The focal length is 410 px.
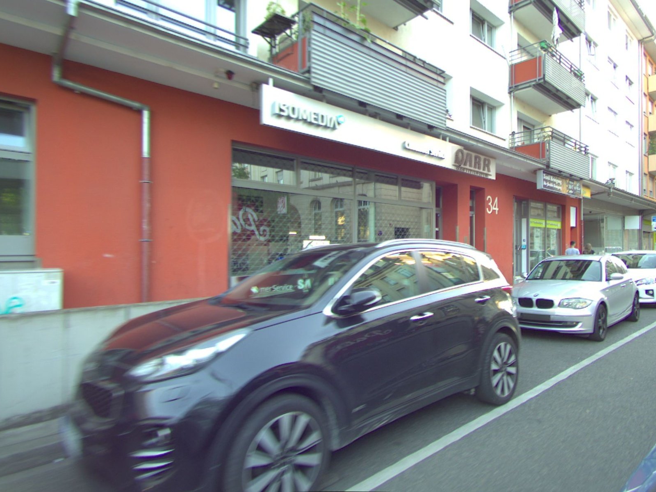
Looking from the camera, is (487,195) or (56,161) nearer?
(56,161)

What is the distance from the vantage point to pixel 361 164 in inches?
377

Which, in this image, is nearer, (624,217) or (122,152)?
(122,152)

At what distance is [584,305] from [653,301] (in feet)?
18.0

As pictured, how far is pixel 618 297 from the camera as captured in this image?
7297 mm

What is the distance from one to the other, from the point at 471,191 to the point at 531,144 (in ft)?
8.55

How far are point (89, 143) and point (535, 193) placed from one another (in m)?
15.0

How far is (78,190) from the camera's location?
586 cm

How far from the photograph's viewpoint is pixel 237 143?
298 inches

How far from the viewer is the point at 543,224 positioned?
16.4 metres

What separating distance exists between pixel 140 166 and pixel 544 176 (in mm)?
12236

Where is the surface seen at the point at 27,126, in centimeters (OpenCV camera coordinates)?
(-405, -155, 563)

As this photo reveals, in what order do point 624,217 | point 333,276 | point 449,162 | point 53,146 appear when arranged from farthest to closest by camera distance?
point 624,217, point 449,162, point 53,146, point 333,276

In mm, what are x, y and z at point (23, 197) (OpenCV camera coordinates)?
(-4033, -629, 5555)

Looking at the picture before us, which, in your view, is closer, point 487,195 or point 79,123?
point 79,123

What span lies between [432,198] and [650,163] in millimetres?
26223

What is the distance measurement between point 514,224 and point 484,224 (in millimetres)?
1921

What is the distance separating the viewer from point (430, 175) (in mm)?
11165

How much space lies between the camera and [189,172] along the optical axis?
6.83 m

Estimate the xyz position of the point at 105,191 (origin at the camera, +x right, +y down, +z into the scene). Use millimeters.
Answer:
(-3248, -772, 6078)

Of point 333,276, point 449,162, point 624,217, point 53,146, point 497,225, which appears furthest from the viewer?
point 624,217

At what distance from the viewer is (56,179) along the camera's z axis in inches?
224

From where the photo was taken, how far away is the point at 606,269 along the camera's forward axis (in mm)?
7472
